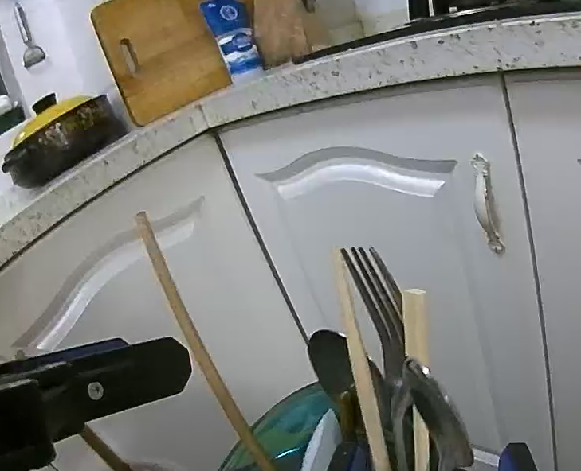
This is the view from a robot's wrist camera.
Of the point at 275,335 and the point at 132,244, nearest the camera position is the point at 132,244.
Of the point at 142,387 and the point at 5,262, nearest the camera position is the point at 142,387.
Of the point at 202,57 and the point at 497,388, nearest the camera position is the point at 497,388.
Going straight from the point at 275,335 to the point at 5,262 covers 472mm.
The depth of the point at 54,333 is 584mm.
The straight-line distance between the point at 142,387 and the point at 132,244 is 546mm.
